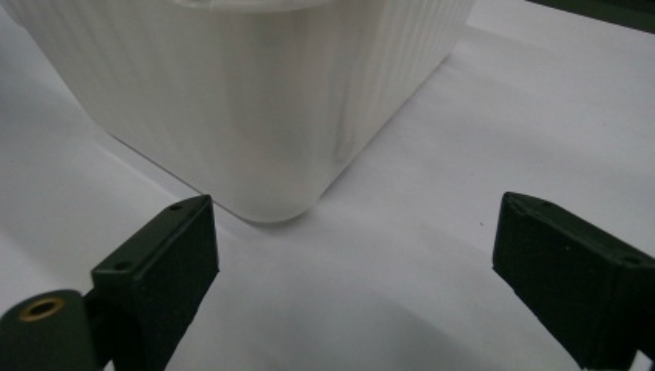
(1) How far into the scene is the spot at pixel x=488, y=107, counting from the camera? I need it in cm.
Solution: About 21.1 centimetres.
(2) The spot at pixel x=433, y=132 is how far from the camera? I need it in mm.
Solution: I'd say 191 millimetres.
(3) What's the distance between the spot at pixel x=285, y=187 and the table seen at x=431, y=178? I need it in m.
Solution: Roughly 0.083 metres in a straight line.
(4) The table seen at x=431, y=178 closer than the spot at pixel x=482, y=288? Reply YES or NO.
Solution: NO
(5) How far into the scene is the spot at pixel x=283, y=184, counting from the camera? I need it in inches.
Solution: The spot at pixel x=283, y=184 sits about 4.6 inches away.
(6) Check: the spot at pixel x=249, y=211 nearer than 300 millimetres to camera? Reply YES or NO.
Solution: YES
